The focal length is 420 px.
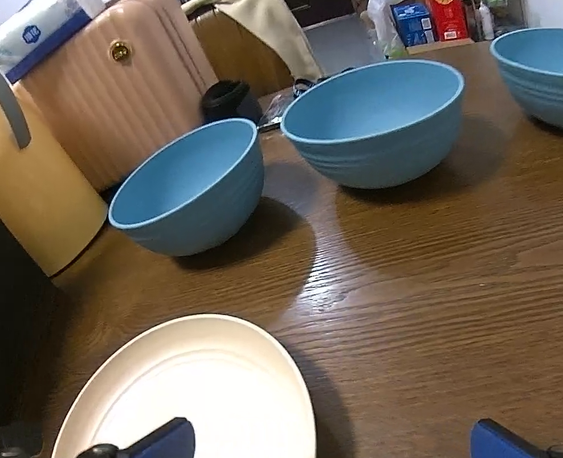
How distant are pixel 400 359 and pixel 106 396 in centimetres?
20.8

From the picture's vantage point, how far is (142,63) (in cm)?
48.5

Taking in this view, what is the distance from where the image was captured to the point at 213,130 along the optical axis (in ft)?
1.368

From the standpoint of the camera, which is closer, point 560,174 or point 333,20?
point 560,174

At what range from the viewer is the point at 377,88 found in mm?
384

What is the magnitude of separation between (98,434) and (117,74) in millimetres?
422

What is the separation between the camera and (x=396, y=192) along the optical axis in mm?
339

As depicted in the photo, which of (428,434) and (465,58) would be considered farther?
(465,58)

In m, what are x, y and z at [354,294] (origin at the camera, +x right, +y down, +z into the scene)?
(0.048, 0.043, 0.275)

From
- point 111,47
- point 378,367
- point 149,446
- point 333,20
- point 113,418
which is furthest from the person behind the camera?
point 333,20

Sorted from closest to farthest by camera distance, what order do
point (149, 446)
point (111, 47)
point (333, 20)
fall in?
point (149, 446) → point (111, 47) → point (333, 20)

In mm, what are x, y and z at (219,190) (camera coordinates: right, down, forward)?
(-46, -30, 316)

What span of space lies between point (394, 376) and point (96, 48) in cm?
50.4

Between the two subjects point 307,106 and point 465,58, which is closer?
point 307,106

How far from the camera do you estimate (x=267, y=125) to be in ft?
1.741

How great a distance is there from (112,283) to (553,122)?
452 millimetres

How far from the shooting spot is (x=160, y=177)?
0.425 m

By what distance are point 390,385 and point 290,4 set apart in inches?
192.27

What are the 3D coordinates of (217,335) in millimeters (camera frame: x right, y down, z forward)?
(-42, 67, 265)

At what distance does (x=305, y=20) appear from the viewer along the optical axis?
14.496ft

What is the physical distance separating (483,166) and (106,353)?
0.358 meters

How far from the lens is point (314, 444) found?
0.575 ft

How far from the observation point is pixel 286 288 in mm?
304
